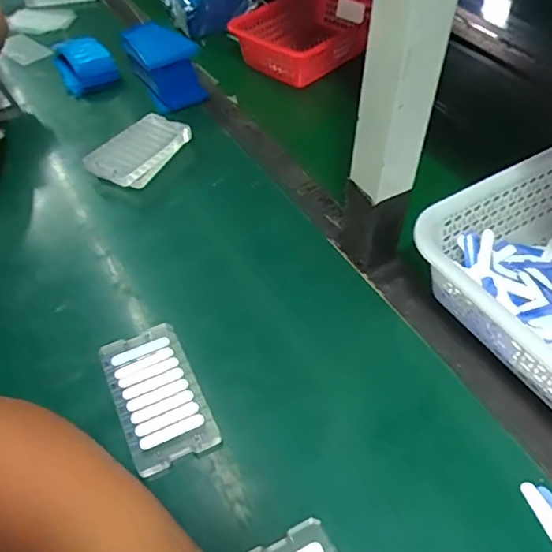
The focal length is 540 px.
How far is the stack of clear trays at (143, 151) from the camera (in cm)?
65.0
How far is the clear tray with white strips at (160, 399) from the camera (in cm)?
45.1
